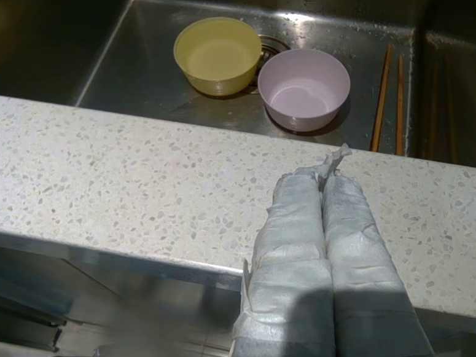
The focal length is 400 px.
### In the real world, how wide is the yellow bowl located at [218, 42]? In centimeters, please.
11.6

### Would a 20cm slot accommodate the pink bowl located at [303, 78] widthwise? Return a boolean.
True

